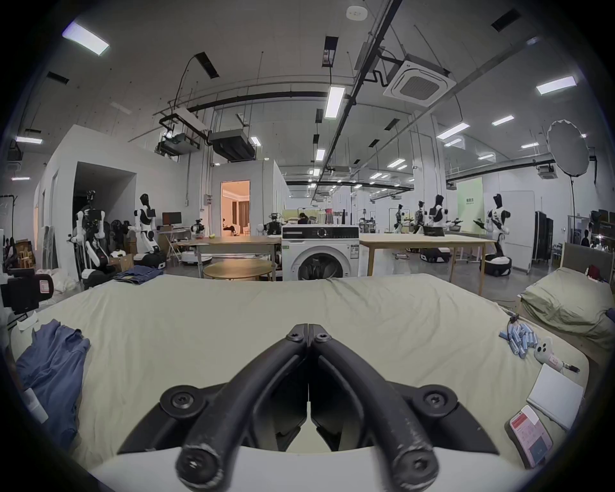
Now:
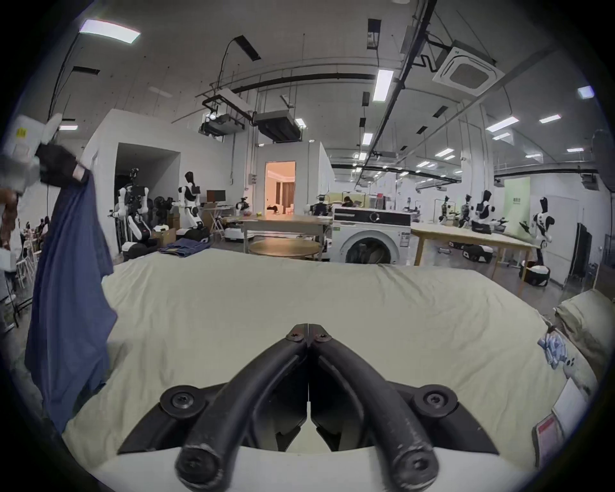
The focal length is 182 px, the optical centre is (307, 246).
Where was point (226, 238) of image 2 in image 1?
[183, 262]
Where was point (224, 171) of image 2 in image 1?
[180, 192]
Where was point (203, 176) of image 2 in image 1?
[158, 197]
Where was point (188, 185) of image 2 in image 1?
[144, 208]
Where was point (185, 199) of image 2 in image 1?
[141, 222]
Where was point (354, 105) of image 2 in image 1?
[307, 122]
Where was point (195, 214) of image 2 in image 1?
[151, 238]
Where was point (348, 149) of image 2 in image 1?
[302, 165]
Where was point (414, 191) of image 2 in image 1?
[369, 202]
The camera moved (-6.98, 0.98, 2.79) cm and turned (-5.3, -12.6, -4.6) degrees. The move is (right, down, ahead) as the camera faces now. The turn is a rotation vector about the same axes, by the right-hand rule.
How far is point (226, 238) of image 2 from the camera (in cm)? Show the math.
Match in image 1: (183, 262)
Lens distortion: too large to triangulate
Depth by eye ~ 396.1 cm
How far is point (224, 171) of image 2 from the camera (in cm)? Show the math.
Match in image 1: (180, 192)
Lens distortion: too large to triangulate
Depth by eye ~ 563.4 cm
